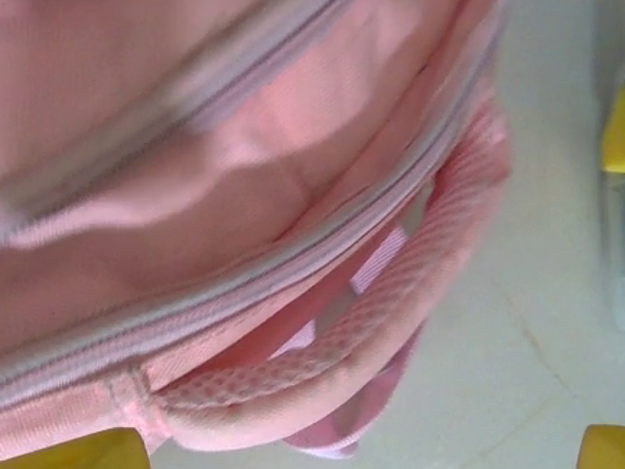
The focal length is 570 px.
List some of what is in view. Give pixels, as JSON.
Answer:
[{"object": "mesh-padded strap", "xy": [324, 364]}]

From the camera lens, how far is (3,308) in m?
0.115

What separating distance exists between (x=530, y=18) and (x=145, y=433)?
0.255 meters

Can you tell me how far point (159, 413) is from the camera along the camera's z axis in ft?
0.411

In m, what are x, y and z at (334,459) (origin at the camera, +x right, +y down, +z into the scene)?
(0.008, 0.080, 0.198)

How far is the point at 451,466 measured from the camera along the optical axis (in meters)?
0.211

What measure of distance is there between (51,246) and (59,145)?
21 mm

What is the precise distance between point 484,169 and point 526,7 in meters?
0.155

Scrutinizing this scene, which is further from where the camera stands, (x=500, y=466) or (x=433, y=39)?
(x=500, y=466)

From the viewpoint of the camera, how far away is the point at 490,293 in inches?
9.16

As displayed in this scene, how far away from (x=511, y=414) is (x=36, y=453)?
0.619 ft

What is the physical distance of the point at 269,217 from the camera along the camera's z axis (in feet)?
0.451

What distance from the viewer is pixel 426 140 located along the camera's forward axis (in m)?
0.139

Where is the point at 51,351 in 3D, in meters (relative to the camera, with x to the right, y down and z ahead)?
(-0.051, 0.023, 0.114)

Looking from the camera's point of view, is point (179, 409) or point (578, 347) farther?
point (578, 347)

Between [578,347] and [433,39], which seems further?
[578,347]

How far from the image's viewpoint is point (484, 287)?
0.761 ft

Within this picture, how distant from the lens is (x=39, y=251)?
117mm
